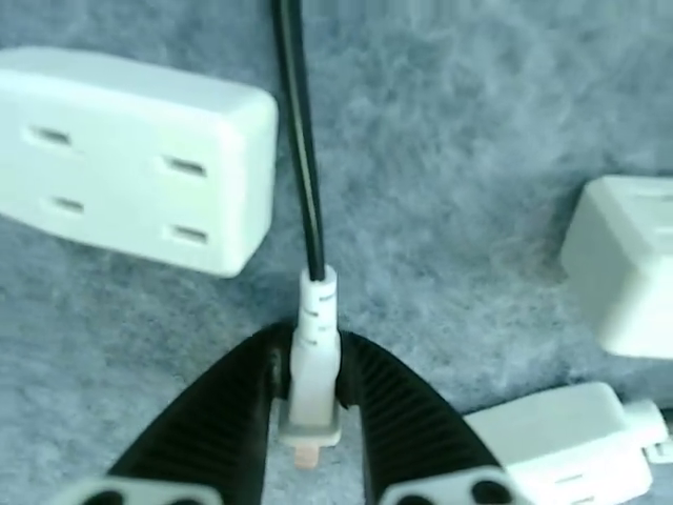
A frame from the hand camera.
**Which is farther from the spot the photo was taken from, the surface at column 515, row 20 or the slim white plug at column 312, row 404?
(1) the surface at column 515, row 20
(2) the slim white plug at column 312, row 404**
2

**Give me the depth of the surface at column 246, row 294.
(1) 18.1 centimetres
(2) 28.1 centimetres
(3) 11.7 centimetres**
3

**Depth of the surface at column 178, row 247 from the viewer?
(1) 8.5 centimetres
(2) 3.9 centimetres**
1

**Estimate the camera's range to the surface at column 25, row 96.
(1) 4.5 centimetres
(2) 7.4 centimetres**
2

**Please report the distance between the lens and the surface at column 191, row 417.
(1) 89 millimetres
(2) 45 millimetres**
1

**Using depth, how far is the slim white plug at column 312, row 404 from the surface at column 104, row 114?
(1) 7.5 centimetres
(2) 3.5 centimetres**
1

